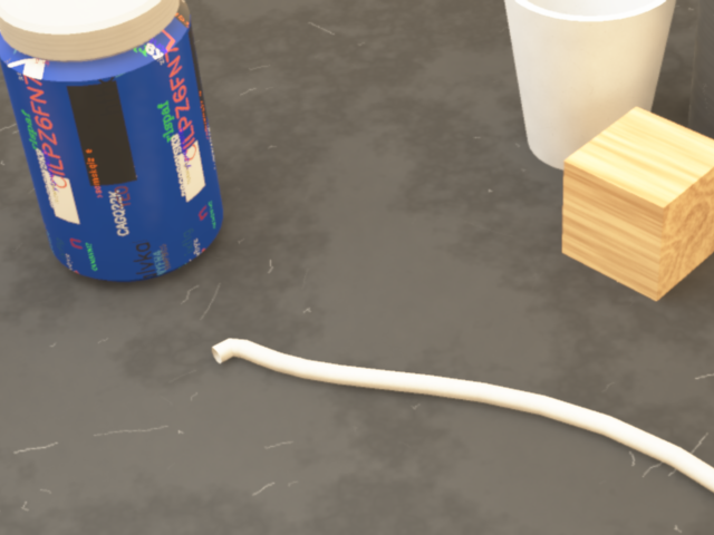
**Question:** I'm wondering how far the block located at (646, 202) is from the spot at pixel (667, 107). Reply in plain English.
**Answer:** They're about 13.3 cm apart.

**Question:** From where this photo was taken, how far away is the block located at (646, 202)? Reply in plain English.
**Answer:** Around 54.7 cm.

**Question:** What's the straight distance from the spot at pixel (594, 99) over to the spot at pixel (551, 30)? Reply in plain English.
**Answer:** About 3.8 cm apart.

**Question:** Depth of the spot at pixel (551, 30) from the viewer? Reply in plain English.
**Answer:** About 58.4 cm.

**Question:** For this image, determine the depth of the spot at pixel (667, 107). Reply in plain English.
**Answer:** Roughly 66.7 cm from the viewpoint.

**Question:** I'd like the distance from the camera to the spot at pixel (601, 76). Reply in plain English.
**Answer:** Around 59.5 cm.

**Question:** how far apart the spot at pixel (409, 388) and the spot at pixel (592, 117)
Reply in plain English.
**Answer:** Around 14.9 cm.

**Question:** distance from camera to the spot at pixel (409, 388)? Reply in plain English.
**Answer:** It's 54.0 cm away.

